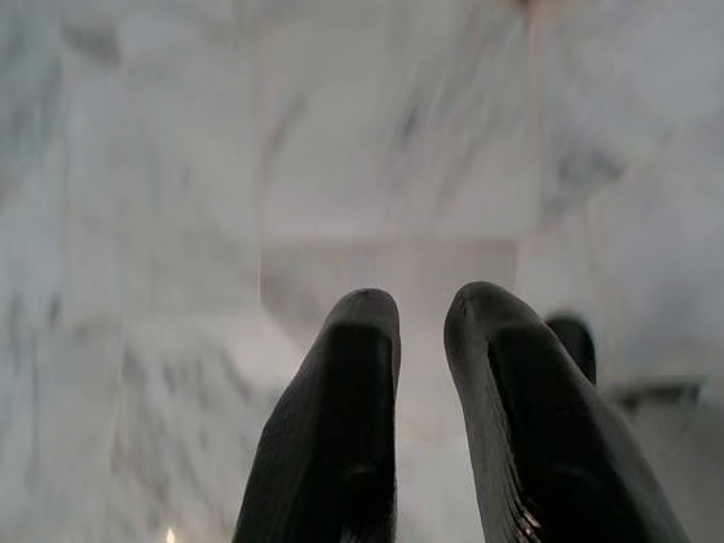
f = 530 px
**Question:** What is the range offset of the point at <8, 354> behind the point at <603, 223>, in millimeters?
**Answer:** 250 mm

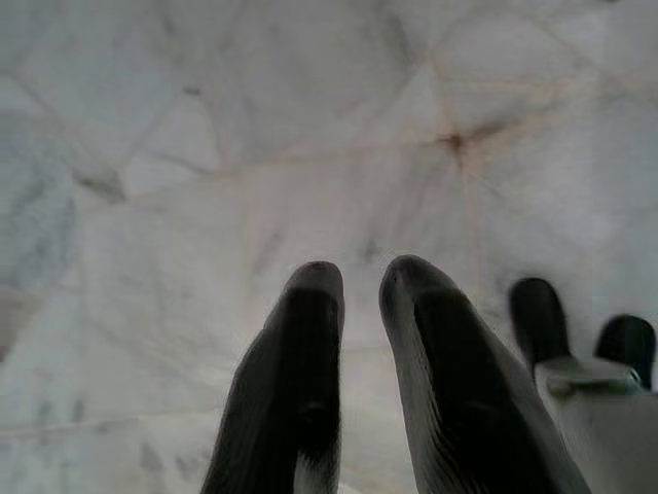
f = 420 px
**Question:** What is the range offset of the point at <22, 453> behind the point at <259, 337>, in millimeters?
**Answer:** 731 mm

